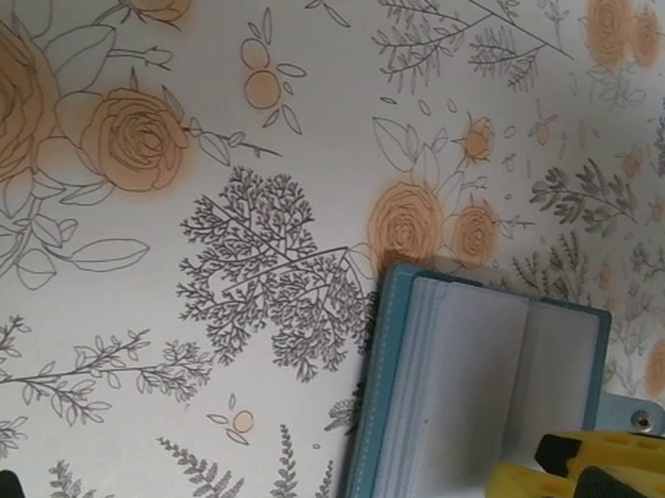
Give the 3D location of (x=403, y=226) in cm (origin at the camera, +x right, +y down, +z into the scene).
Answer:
(2.6, -0.8, 21.4)

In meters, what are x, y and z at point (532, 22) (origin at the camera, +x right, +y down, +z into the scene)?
(0.085, -0.097, 0.256)

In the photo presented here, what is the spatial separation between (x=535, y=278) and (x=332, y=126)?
0.140 m

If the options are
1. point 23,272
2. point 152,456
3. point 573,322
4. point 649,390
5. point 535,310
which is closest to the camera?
point 23,272

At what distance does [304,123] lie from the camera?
0.182 metres

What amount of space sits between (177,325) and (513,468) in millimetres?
140

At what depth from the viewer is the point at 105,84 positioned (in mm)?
141

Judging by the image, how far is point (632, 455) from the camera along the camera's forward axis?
0.227 meters

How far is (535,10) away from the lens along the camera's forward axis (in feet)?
0.843

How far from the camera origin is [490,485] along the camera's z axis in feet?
0.706

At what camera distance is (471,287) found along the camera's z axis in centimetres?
22.0

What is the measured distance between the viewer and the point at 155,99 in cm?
14.9

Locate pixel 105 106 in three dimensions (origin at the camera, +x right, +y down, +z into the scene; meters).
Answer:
(-0.058, -0.036, 0.141)

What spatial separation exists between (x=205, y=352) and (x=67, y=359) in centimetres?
4.0

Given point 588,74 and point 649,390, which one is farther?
point 649,390

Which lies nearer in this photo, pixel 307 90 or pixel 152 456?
pixel 152 456

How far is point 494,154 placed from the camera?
24.6cm

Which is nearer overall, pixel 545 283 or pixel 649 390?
pixel 545 283

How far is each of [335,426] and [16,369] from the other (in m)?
0.110

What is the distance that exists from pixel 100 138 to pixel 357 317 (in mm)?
105

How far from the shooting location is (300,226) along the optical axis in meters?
0.183

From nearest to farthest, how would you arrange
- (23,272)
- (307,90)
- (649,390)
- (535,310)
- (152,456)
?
(23,272), (152,456), (307,90), (535,310), (649,390)

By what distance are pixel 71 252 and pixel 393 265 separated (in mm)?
110
